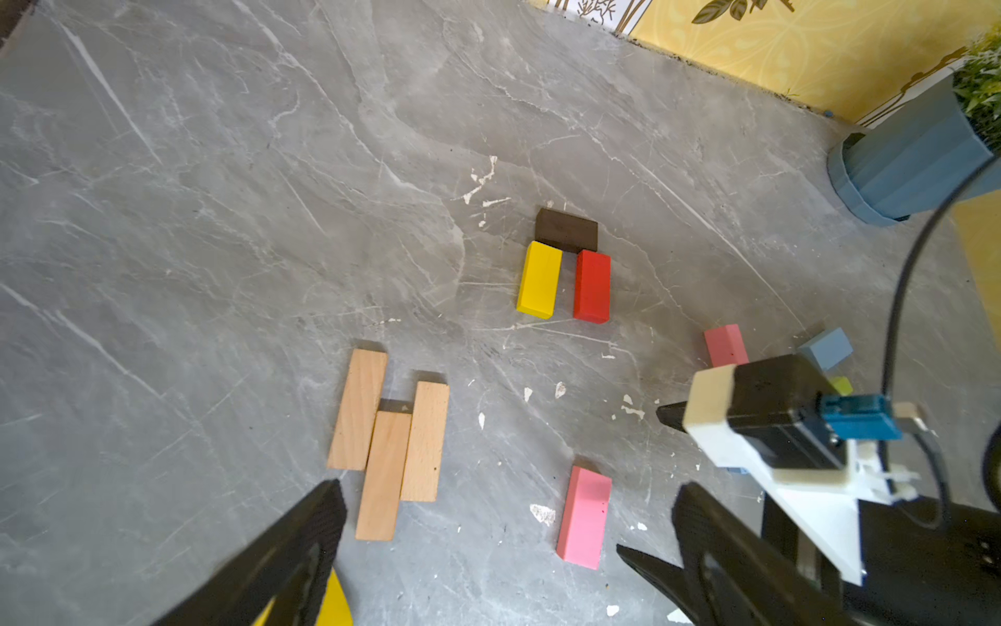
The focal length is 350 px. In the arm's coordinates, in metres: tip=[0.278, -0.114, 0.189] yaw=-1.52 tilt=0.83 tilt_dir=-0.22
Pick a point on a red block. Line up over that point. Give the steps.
Red block: pixel (590, 286)
Spot straight below the gripper: (437, 454)
Gap right in the picture ≈ 0.131 m
Gap up in the picture ≈ 0.132 m
Picture right, in the arm's axes = (cos(yaw), sin(yaw)) = (cos(-1.52), sin(-1.52)) = (0.051, -0.999)
Picture up, in the arm's axes = (-sin(yaw), cos(yaw)) = (0.999, 0.051)
Move = gap right * picture right + gap up * picture up = 0.131 * (0.051, -0.999) + 0.132 * (0.999, 0.051) = (0.139, -0.124) m
Target = tip + move = (0.278, -0.114) + (0.139, -0.124) = (0.417, -0.238) m
Distance to move = sqrt(0.139^2 + (-0.124)^2) = 0.186 m
Lined up already (within 0.02 m)? 0.186 >= 0.02, so no
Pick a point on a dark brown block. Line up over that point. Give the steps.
Dark brown block: pixel (565, 230)
Spot straight below the gripper: (437, 454)
Gap right in the picture ≈ 0.109 m
Gap up in the picture ≈ 0.182 m
Picture right, in the arm's axes = (cos(yaw), sin(yaw)) = (cos(-1.52), sin(-1.52)) = (0.051, -0.999)
Picture up, in the arm's axes = (-sin(yaw), cos(yaw)) = (0.999, 0.051)
Move = gap right * picture right + gap up * picture up = 0.109 * (0.051, -0.999) + 0.182 * (0.999, 0.051) = (0.187, -0.100) m
Target = tip + move = (0.278, -0.114) + (0.187, -0.100) = (0.465, -0.214) m
Distance to move = sqrt(0.187^2 + (-0.100)^2) = 0.212 m
Lined up already (within 0.02 m)? 0.212 >= 0.02, so no
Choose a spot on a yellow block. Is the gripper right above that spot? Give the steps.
Yellow block: pixel (538, 279)
Spot straight below the gripper: (437, 454)
Gap right in the picture ≈ 0.081 m
Gap up in the picture ≈ 0.132 m
Picture right, in the arm's axes = (cos(yaw), sin(yaw)) = (cos(-1.52), sin(-1.52)) = (0.051, -0.999)
Picture up, in the arm's axes = (-sin(yaw), cos(yaw)) = (0.999, 0.051)
Move = gap right * picture right + gap up * picture up = 0.081 * (0.051, -0.999) + 0.132 * (0.999, 0.051) = (0.136, -0.074) m
Target = tip + move = (0.278, -0.114) + (0.136, -0.074) = (0.414, -0.188) m
Distance to move = sqrt(0.136^2 + (-0.074)^2) = 0.155 m
Lined up (within 0.02 m)? 0.155 >= 0.02, so no
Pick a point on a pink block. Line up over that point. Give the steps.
Pink block: pixel (586, 517)
Spot straight below the gripper: (437, 454)
Gap right in the picture ≈ 0.113 m
Gap up in the picture ≈ -0.044 m
Picture right, in the arm's axes = (cos(yaw), sin(yaw)) = (cos(-1.52), sin(-1.52)) = (0.051, -0.999)
Picture up, in the arm's axes = (-sin(yaw), cos(yaw)) = (0.999, 0.051)
Move = gap right * picture right + gap up * picture up = 0.113 * (0.051, -0.999) + (-0.044) * (0.999, 0.051) = (-0.038, -0.115) m
Target = tip + move = (0.278, -0.114) + (-0.038, -0.115) = (0.240, -0.229) m
Distance to move = sqrt((-0.038)^2 + (-0.115)^2) = 0.121 m
Lined up already (within 0.02 m)? 0.121 >= 0.02, so no
